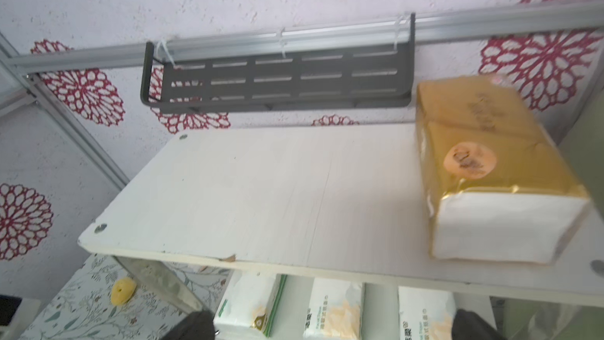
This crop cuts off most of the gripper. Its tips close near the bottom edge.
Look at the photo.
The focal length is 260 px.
1. Which of the two, the gold tissue box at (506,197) or the white tissue pack at (336,298), is closer to the fingers of the gripper?
The nearer one: the gold tissue box.
